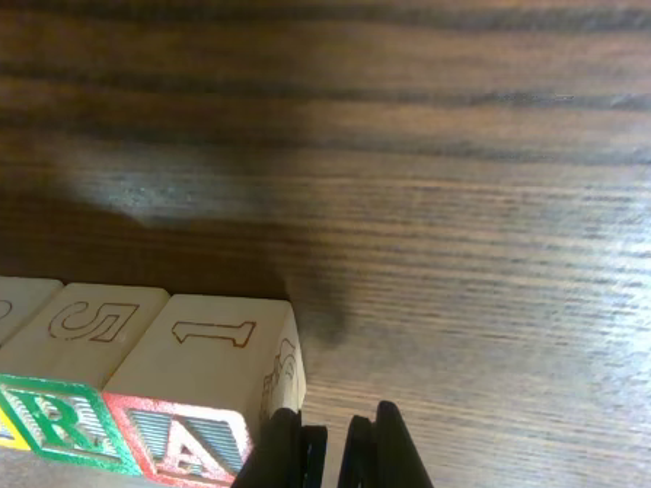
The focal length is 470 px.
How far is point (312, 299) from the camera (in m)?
0.105
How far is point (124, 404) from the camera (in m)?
0.090
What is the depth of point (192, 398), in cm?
8.6
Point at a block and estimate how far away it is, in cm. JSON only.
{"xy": [208, 376], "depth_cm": 9.0}
